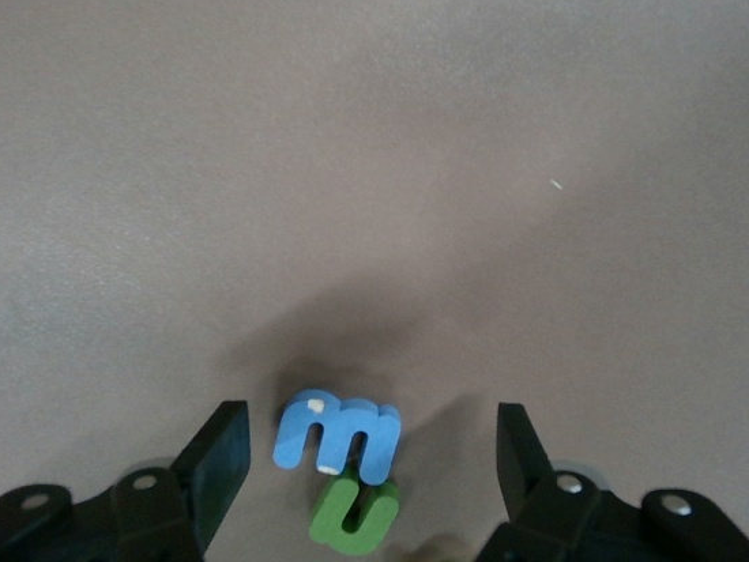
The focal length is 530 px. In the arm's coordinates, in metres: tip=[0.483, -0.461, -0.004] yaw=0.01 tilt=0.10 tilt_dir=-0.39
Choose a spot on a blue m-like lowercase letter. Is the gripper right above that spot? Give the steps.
Blue m-like lowercase letter: at (335, 432)
Going straight down, the gripper lands at: (371, 440)
Offset right in the image ≈ -0.011 m
Offset up in the image ≈ 0.005 m
Image right, in the arm's axes = (cos(yaw), sin(yaw)) = (cos(0.01), sin(0.01)) = (1.000, 0.010)
Image up, in the arm's axes = (-sin(yaw), cos(yaw)) = (-0.010, 1.000)
Move = offset right × image right + offset up × image up = -0.011 × (1.000, 0.010) + 0.005 × (-0.010, 1.000) = (-0.011, 0.005) m
Target = tip + move = (0.483, -0.461) + (-0.011, 0.005) = (0.472, -0.456) m
Distance to move = √((-0.011)² + 0.005²) = 0.012 m
Lined up (within 0.02 m)? 0.012 < 0.02, so yes
